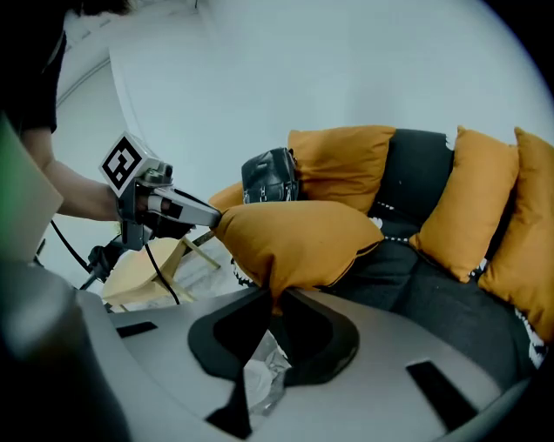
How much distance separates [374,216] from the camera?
0.407 m

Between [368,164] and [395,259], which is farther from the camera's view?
[368,164]

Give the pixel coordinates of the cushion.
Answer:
[298,242]

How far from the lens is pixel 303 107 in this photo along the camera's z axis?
0.589 metres

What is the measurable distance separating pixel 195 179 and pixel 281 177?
1.033 m

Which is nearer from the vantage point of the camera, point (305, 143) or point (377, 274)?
point (377, 274)

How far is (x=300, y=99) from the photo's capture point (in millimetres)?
570

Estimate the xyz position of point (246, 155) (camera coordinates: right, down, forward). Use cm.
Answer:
(-30.1, -66.2, 122.3)

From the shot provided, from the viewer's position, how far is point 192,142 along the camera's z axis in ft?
3.173

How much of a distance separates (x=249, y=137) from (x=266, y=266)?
1323 mm

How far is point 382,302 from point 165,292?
82.4 centimetres

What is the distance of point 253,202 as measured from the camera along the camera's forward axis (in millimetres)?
555

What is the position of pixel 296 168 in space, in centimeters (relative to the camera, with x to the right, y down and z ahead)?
(8.4, -22.6, 53.8)

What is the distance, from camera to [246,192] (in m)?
0.580

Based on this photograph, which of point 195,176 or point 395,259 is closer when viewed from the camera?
point 395,259

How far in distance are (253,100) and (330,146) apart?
885mm

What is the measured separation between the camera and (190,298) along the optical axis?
0.589m

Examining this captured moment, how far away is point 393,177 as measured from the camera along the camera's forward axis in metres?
0.342
